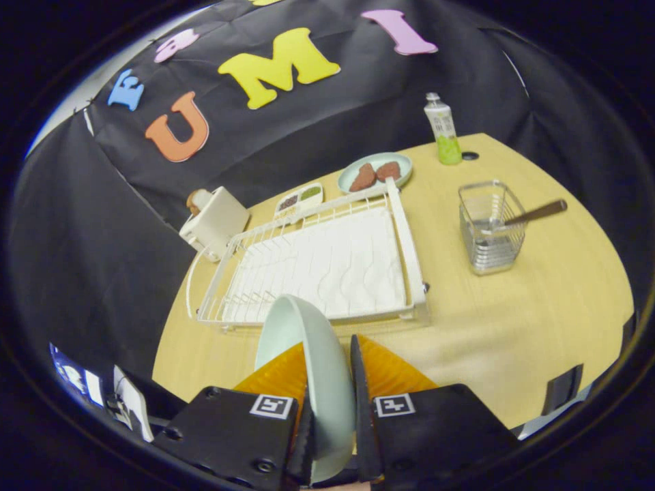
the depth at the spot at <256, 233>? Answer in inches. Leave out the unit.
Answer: 20.1
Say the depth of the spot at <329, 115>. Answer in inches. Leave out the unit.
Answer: 24.6
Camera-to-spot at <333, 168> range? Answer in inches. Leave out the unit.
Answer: 30.8
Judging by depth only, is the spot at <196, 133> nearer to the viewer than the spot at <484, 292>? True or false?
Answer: false
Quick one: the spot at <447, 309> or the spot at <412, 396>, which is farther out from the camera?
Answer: spot at <447, 309>
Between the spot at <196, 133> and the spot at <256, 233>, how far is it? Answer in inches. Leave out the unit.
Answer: 23.6
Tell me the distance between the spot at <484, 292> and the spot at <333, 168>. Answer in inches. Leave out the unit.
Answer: 27.9
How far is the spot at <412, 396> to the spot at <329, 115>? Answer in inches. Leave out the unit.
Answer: 31.8
